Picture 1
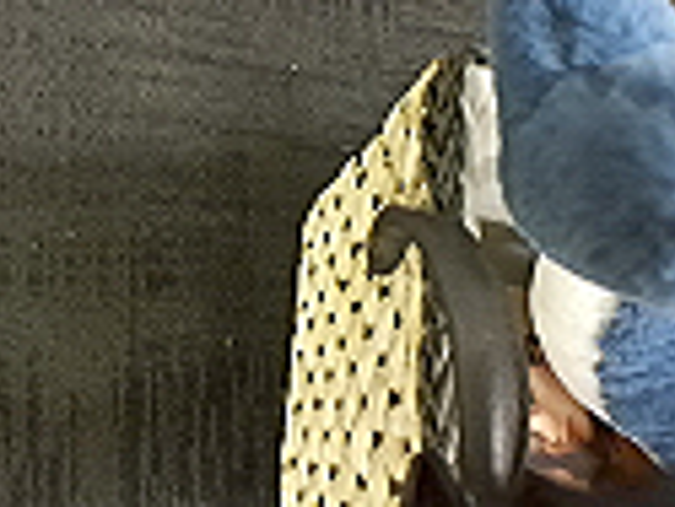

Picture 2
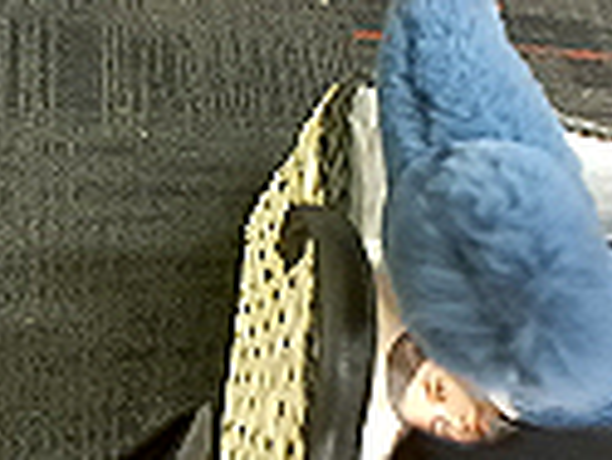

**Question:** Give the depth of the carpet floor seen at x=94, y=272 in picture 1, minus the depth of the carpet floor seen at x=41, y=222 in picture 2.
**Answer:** 7.2 centimeters

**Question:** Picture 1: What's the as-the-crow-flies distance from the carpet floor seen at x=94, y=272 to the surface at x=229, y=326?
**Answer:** 10.6 centimeters

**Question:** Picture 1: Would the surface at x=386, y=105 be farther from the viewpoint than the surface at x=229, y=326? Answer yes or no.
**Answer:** Yes

